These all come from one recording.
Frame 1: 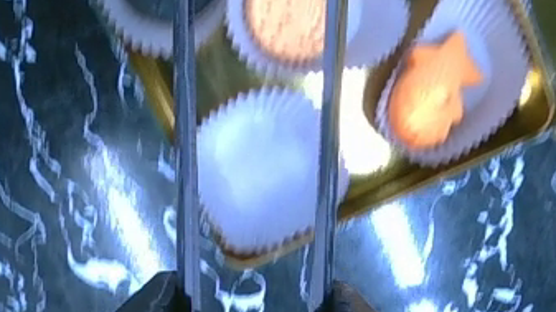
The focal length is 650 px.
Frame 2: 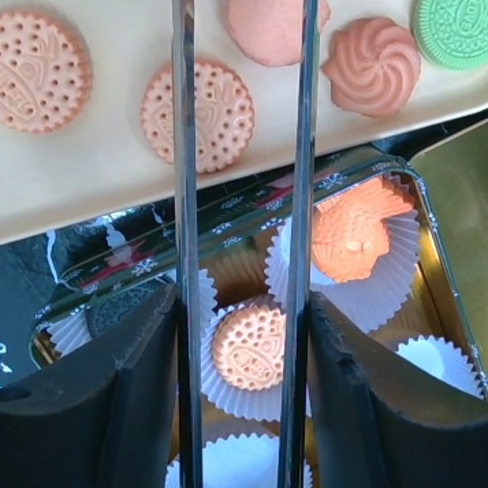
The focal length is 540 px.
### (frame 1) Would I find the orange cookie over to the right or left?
right

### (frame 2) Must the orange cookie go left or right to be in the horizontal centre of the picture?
right

